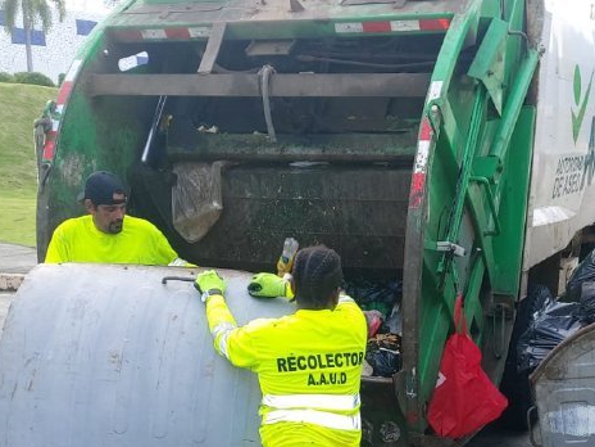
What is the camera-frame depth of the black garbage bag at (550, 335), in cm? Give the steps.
Opposite edges: (516, 363), (580, 306)
Physical size across the line of sight ≈ 35.8 cm
Apparent size = √((580 − 516)² + (363 − 306)²) = 86 px
Focal length ≈ 800 px
Depth = focal length × physical size ÷ apparent size = 800 × 35.8 ÷ 86 = 333.0 cm
